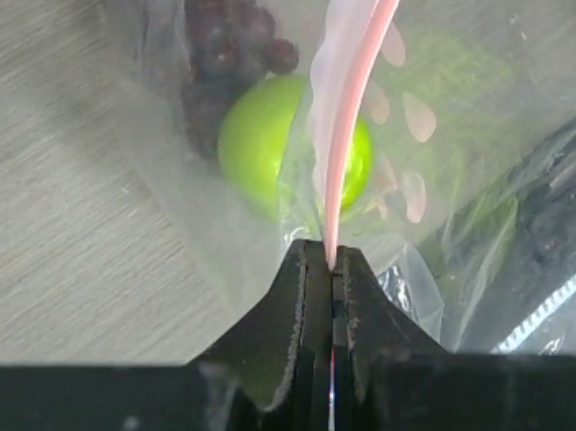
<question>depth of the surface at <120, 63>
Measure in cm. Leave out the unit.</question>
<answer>38.0</answer>
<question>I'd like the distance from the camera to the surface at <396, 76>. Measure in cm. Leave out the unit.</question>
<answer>46.9</answer>
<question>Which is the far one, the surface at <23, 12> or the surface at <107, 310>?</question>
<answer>surface at <107, 310></answer>
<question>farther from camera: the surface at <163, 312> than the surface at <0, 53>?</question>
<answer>Yes</answer>
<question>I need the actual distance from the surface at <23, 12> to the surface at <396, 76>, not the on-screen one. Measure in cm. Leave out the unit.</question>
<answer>25.2</answer>
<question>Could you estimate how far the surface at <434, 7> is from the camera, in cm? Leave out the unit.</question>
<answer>46.6</answer>
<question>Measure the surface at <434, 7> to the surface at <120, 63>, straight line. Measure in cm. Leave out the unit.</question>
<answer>23.3</answer>
